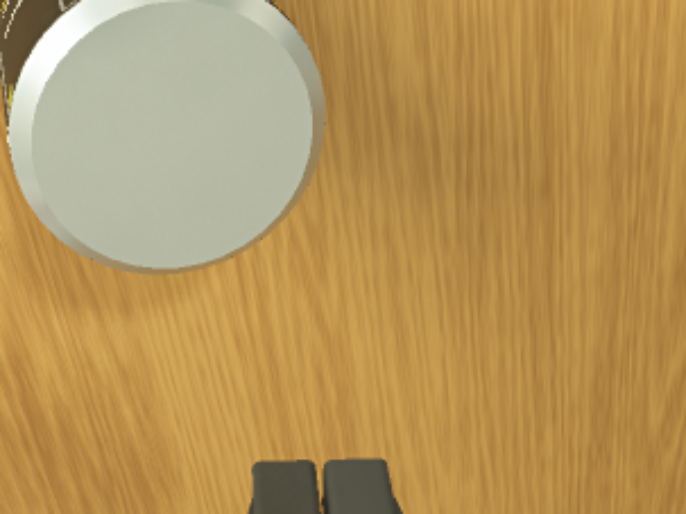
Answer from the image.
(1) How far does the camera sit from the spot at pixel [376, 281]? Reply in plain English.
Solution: From where the picture was taken, the spot at pixel [376, 281] is about 40.6 cm away.
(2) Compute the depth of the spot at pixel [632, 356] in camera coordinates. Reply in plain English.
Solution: The range from the camera to the spot at pixel [632, 356] is 46.6 cm.
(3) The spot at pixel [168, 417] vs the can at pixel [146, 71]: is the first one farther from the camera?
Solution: Yep.
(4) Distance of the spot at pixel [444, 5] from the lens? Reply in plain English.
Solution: The spot at pixel [444, 5] appears at a camera distance of 35.9 cm.
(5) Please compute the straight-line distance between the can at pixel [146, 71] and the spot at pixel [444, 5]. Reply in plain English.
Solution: A straight line from the can at pixel [146, 71] to the spot at pixel [444, 5] would be 17.0 cm long.
